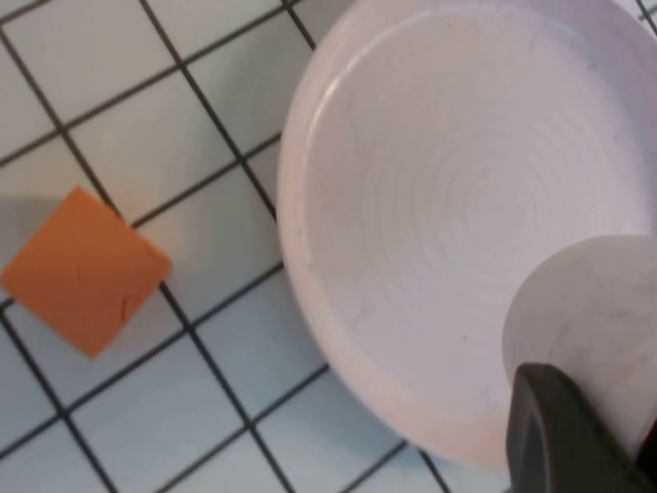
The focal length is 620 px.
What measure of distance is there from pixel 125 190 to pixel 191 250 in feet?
0.11

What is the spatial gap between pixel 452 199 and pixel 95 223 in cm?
14.1

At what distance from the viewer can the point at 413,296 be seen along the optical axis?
0.26 m

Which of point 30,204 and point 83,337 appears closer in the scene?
point 83,337

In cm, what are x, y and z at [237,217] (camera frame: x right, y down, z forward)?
(-3.8, -1.5, 25.8)

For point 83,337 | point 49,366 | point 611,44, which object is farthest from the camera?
point 611,44

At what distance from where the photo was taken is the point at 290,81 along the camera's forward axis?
0.27m

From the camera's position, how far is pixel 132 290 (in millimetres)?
212

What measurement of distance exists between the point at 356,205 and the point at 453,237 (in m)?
0.04

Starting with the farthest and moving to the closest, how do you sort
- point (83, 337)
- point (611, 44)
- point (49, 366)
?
point (611, 44) → point (49, 366) → point (83, 337)

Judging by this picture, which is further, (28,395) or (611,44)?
(611,44)

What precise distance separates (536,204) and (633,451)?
0.20 metres

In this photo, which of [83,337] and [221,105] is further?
[221,105]

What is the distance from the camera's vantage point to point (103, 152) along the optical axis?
0.25 metres

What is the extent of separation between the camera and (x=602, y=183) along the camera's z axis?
0.28 metres

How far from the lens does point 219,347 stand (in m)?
0.25

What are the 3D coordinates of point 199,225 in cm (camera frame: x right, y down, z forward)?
(-5.3, -1.1, 25.3)

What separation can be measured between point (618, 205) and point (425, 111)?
0.326 ft

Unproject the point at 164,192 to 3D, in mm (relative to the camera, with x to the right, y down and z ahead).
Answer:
(-67, -24, 251)

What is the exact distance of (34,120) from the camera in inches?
9.57

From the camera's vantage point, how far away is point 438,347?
25.7 cm

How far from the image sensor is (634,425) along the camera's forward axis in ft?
0.30

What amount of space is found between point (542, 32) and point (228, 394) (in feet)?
0.68
